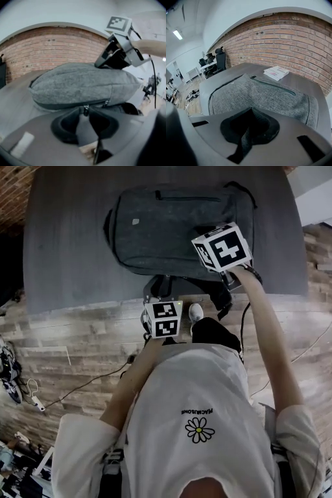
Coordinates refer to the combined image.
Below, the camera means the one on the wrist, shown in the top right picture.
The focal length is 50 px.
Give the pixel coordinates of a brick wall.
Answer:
[293,35]

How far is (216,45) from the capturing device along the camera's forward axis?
1387 mm

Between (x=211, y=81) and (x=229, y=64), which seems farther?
(x=229, y=64)

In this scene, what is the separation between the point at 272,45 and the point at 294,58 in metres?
0.277

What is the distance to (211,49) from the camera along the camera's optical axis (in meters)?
1.871

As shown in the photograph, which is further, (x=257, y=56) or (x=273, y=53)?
(x=257, y=56)

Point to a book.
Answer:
[276, 72]

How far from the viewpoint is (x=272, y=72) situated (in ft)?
1.360

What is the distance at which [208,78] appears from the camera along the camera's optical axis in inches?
20.69

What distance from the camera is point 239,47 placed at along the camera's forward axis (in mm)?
789

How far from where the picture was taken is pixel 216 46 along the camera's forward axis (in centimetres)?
138.9

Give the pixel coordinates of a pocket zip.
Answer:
[274,85]

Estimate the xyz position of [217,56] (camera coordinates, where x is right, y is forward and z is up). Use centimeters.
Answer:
(-93.2, 121.2, 76.9)

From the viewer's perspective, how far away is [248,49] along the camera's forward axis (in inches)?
27.38

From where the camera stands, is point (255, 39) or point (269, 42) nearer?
point (269, 42)

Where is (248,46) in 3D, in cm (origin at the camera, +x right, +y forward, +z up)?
(-0.9, 66.4, 56.9)

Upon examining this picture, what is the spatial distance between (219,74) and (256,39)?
2.196 feet

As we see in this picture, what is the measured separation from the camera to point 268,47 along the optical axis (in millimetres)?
492

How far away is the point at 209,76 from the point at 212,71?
0.191 metres

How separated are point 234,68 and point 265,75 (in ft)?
1.490
